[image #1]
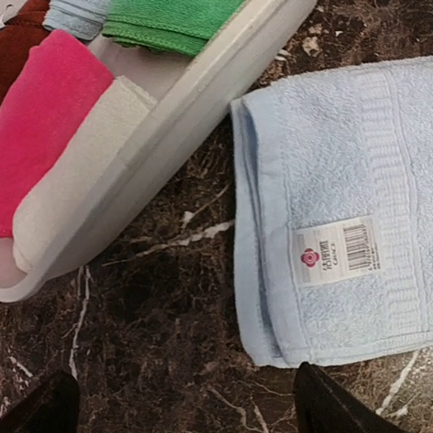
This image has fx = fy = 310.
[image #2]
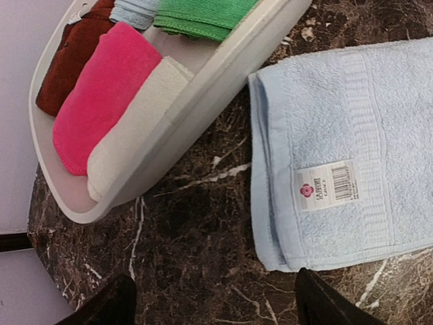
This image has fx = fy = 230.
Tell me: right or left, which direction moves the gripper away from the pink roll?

right

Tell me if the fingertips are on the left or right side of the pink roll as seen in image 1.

right

